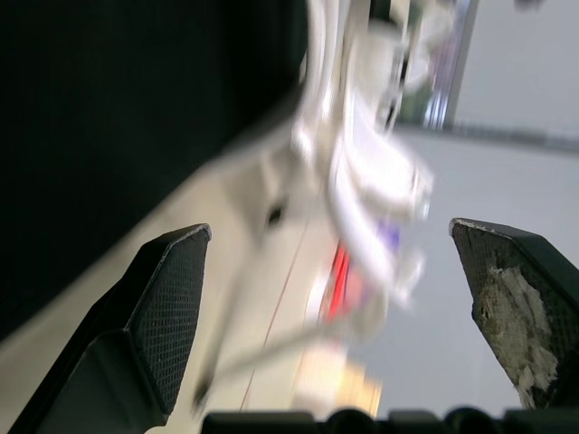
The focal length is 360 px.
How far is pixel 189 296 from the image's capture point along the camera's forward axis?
0.087 m

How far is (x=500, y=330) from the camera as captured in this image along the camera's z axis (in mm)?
76

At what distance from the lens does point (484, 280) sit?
84 millimetres

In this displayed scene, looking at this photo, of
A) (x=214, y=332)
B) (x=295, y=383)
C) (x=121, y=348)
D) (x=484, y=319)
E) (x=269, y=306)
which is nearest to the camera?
(x=121, y=348)

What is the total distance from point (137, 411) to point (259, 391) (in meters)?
0.307

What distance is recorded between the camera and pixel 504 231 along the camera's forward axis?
7.9 centimetres

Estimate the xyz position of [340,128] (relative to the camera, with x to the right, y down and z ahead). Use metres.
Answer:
(0.022, -0.038, 0.151)

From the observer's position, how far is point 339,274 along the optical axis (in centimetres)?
52.7

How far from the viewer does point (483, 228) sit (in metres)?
0.086

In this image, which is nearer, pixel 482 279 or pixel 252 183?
pixel 482 279

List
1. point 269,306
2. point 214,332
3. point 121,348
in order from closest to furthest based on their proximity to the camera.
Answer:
point 121,348 < point 214,332 < point 269,306

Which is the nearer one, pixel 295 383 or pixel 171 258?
pixel 171 258

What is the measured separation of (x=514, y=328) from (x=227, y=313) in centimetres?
19.3

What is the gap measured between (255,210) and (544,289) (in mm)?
194

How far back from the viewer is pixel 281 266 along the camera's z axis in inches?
12.79

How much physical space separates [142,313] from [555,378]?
75 mm

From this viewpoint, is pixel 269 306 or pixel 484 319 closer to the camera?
pixel 484 319

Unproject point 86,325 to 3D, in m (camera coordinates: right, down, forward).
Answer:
(-0.036, 0.019, 0.061)

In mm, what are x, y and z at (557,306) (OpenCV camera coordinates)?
(47, 16, 61)

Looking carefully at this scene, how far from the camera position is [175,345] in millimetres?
76

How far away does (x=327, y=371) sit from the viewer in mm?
460

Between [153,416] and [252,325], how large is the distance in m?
0.224
